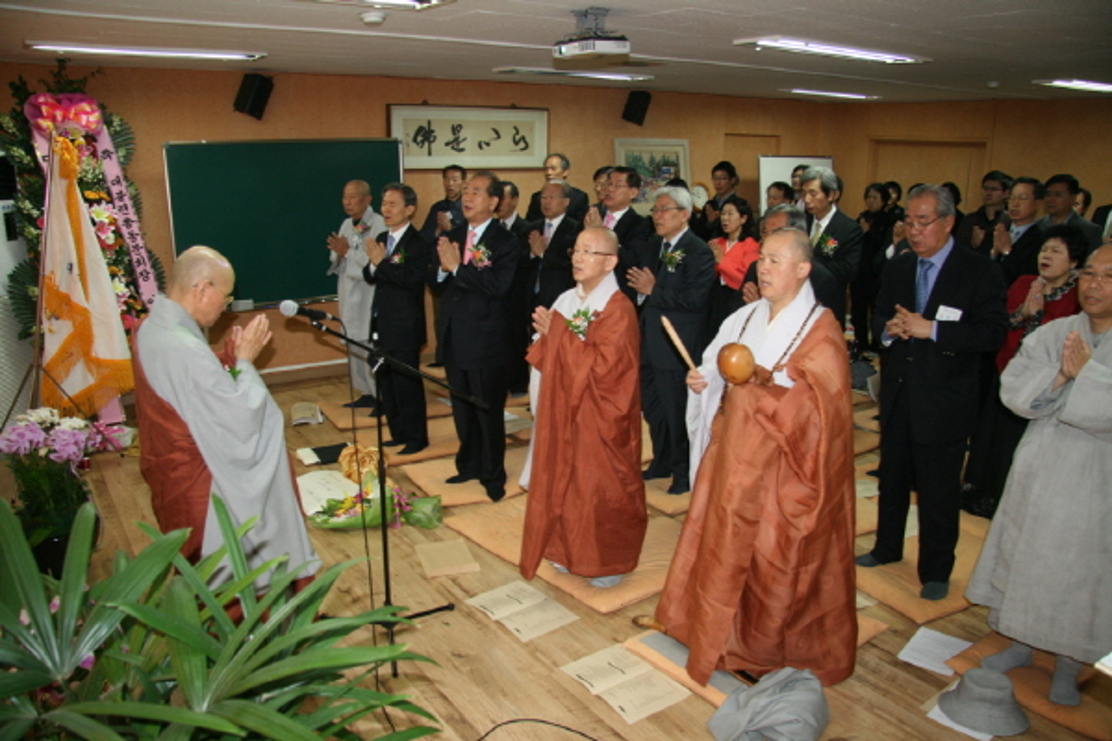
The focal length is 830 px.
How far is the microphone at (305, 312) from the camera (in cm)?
269.0
